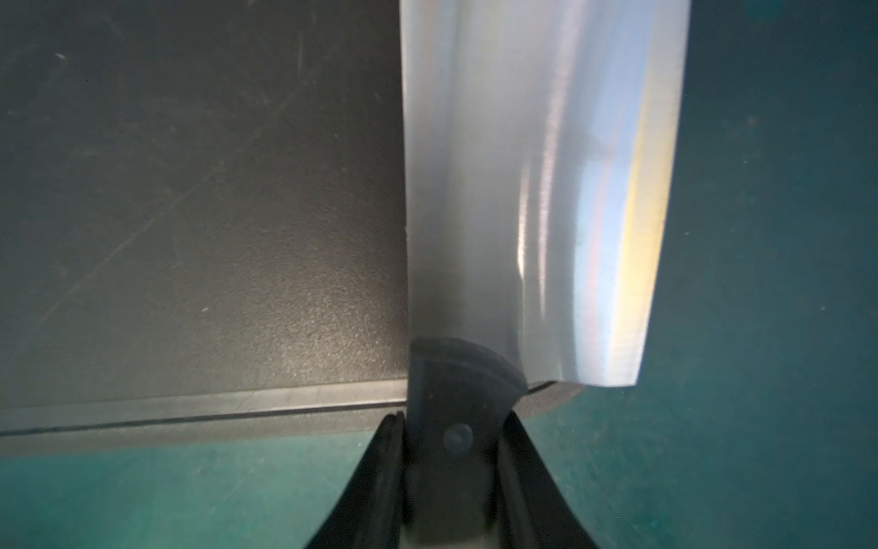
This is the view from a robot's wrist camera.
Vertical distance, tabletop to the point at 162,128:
0 millimetres.
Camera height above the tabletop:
104 millimetres.
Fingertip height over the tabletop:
26 millimetres.
